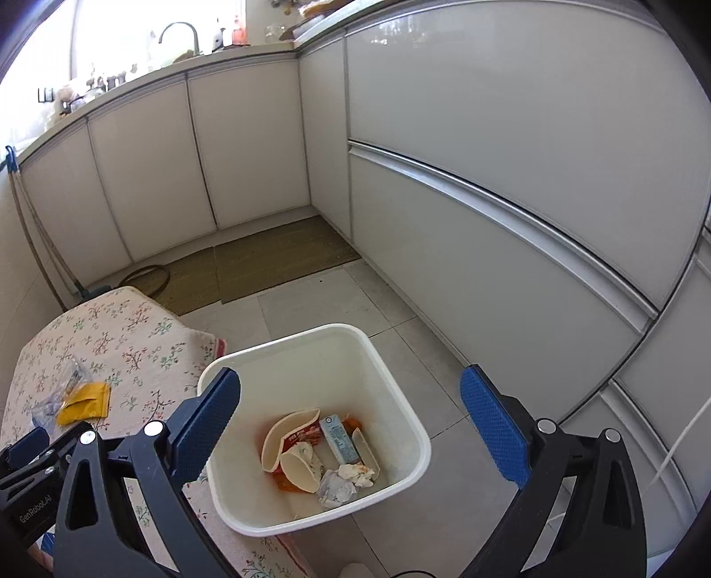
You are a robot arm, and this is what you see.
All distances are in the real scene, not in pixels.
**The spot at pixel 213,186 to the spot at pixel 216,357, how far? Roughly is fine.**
75 centimetres.

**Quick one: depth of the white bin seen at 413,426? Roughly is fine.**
25 centimetres.

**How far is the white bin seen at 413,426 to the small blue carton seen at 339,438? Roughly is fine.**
22 centimetres.

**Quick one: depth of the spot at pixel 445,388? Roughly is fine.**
55 centimetres.

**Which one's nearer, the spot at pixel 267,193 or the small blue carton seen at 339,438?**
The small blue carton seen at 339,438.

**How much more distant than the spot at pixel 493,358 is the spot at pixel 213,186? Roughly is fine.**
45 centimetres.

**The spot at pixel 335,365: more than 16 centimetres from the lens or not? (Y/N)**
Y.

